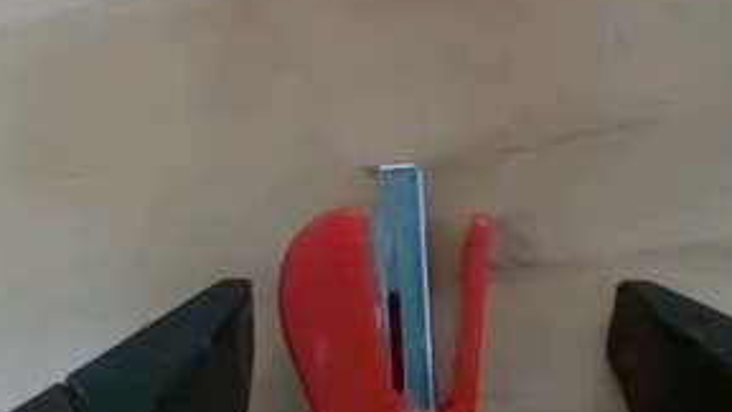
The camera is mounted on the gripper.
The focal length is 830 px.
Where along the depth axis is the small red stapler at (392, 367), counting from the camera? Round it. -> 10 cm
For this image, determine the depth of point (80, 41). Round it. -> 12 cm
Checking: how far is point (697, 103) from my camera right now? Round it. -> 11 cm
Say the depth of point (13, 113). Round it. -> 12 cm
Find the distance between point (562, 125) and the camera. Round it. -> 11 cm
